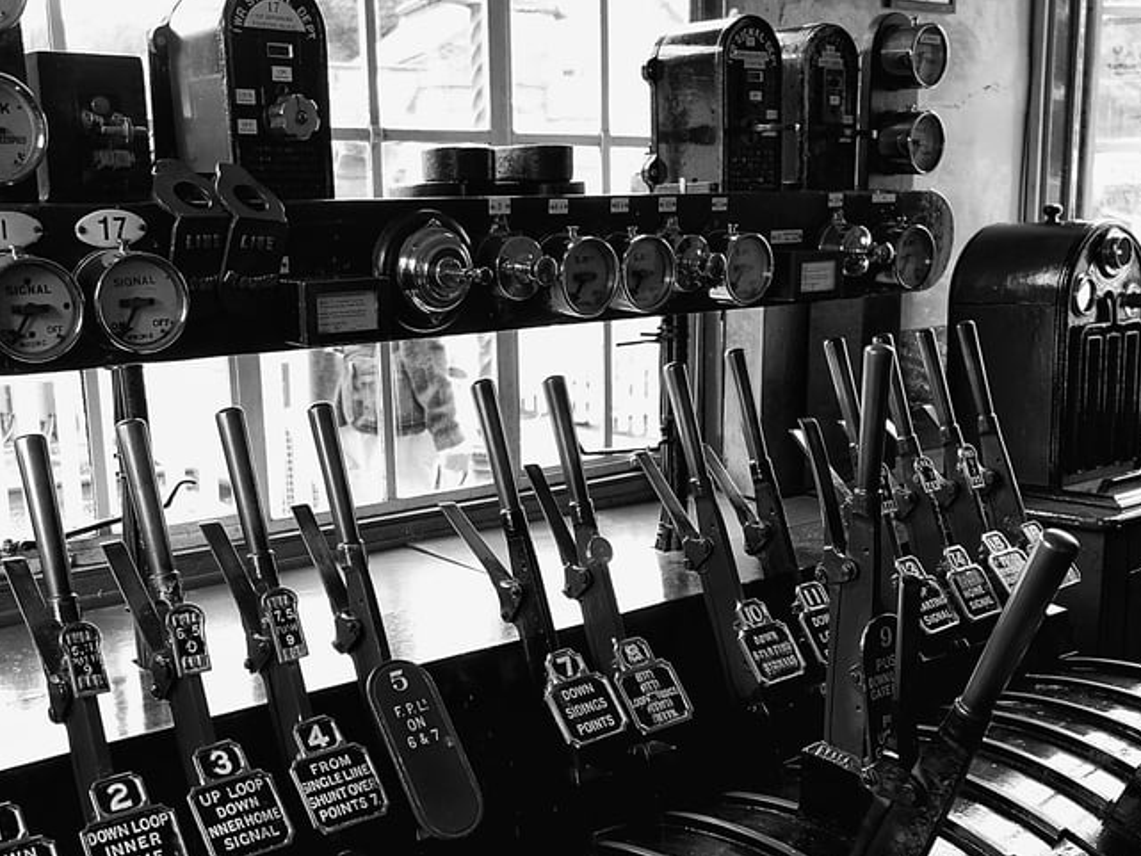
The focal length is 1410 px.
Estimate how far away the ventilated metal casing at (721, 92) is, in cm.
285.2
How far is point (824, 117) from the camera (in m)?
2.99
